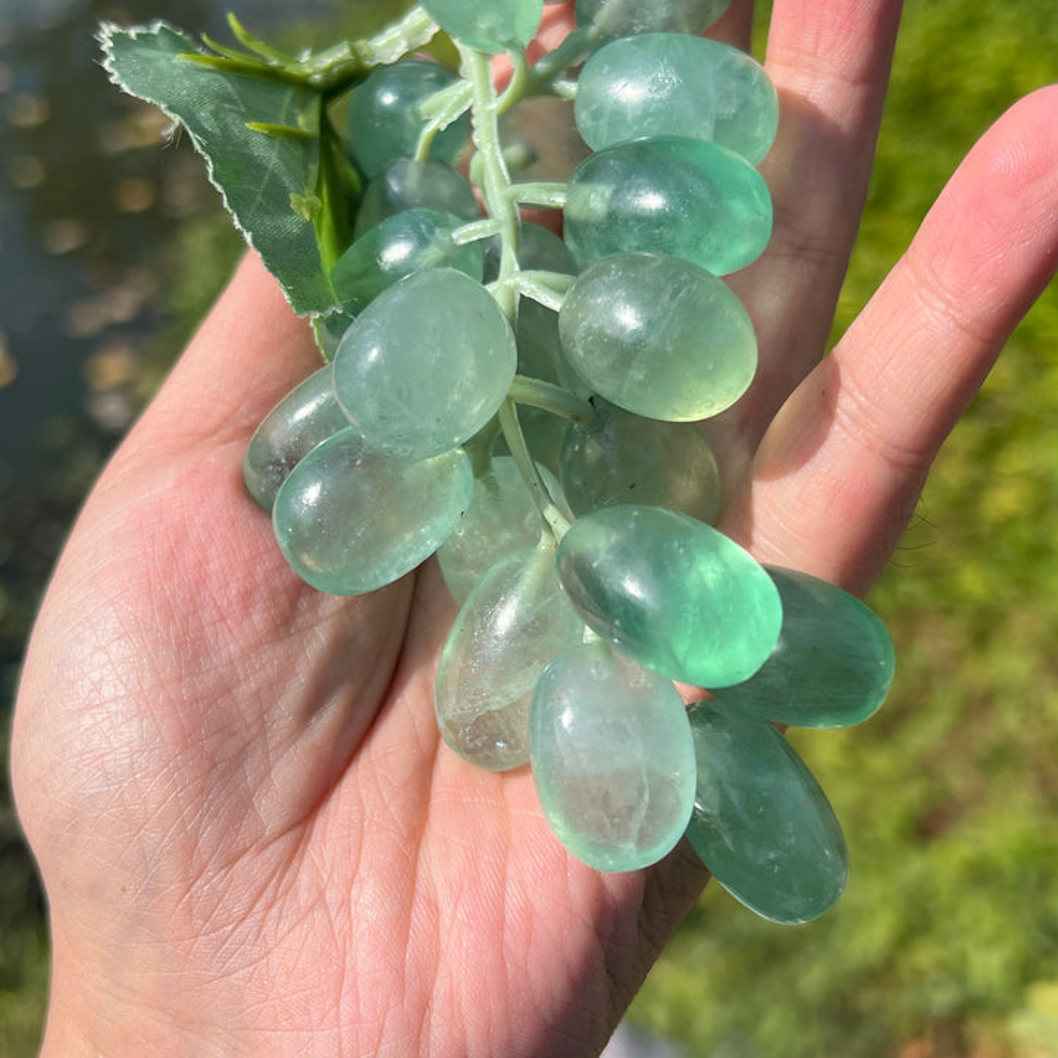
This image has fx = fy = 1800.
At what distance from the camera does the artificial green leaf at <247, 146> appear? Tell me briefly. The estimated depth of the artificial green leaf at <247, 146> from the camera is 22.7 cm.
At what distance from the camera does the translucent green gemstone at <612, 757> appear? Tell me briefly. The estimated depth of the translucent green gemstone at <612, 757> from the camera is 19.5 cm.
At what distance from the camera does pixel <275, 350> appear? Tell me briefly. The estimated depth of pixel <275, 350> from the camera is 25.7 cm.
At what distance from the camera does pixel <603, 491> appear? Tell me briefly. The estimated depth of pixel <603, 491> from the camera is 21.3 cm.
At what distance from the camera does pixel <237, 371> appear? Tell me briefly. The estimated depth of pixel <237, 371> from the camera is 25.6 cm.
